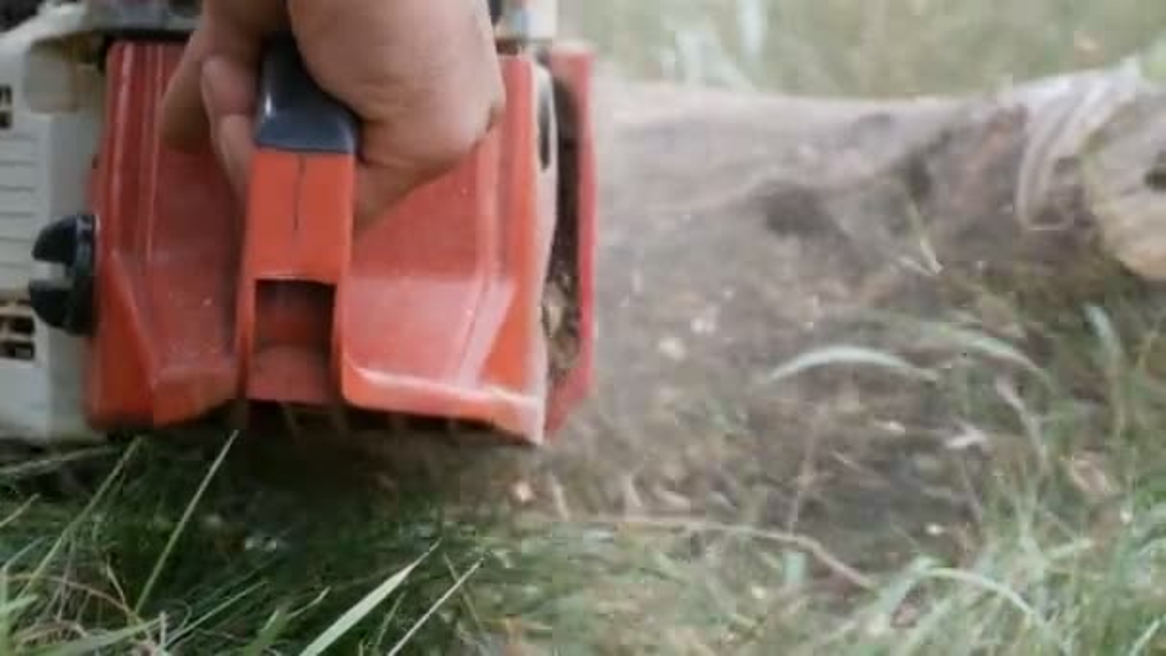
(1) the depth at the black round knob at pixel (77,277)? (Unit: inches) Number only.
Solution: 42.0
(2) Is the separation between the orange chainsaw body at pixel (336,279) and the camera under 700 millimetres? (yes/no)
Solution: No
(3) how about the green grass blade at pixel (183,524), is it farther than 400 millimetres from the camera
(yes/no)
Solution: Yes
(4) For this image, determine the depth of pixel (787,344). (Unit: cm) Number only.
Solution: 136.4
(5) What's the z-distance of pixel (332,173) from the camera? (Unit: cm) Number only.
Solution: 97.2
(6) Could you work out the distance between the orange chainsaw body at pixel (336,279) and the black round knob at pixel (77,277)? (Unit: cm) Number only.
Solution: 13.6
